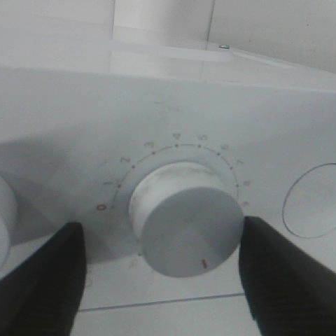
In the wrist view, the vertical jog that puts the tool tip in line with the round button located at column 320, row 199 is 4 millimeters up.
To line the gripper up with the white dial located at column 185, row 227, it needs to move 10 millimeters right.
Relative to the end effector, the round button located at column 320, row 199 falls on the right.
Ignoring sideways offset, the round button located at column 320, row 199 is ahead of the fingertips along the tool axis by 26 millimeters.
